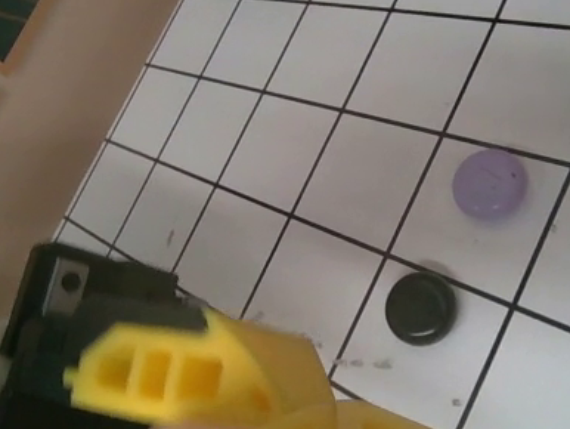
the surface at (321, 37) vs the surface at (538, 188) nearer:
the surface at (538, 188)
the surface at (458, 287) observed depth:
15.1 inches
sensor-to-surface at (307, 306) distance:
17.7 inches
the surface at (352, 93) vs the surface at (550, 218) nearer camera:
the surface at (550, 218)
